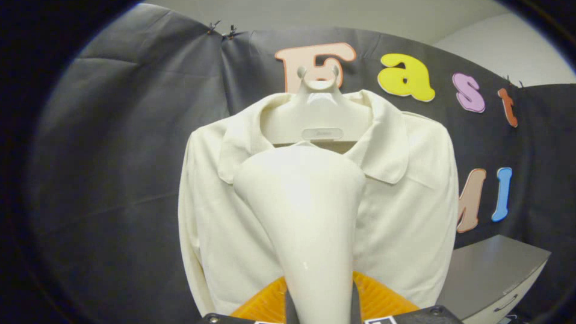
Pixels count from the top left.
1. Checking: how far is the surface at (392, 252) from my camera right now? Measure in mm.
The camera is 193 millimeters from the surface at (392, 252).
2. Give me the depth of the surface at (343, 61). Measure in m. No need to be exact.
0.61 meters.
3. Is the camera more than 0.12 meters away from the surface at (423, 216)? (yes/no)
Yes.
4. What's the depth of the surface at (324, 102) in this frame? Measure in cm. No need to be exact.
It's 26 centimeters away.
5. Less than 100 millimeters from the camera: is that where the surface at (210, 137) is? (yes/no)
No.
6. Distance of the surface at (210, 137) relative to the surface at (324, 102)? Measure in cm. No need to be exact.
17 centimeters or so.
